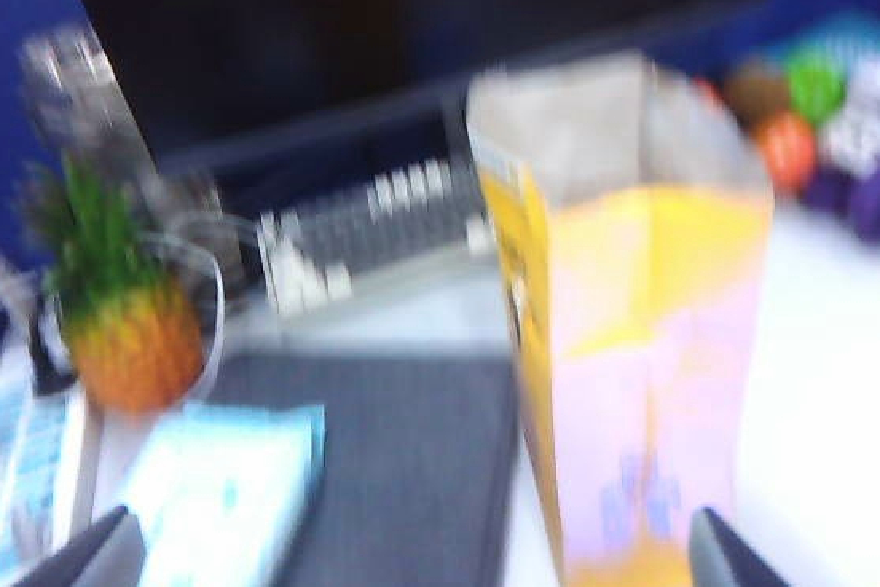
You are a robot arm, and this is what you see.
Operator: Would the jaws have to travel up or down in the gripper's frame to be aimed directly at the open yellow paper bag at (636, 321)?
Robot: down
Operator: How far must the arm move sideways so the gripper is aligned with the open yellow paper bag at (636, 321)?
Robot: 0.077 metres to the right
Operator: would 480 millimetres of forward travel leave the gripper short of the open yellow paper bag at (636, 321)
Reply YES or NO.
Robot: NO
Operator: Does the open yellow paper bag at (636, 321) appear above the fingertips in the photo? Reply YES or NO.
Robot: YES
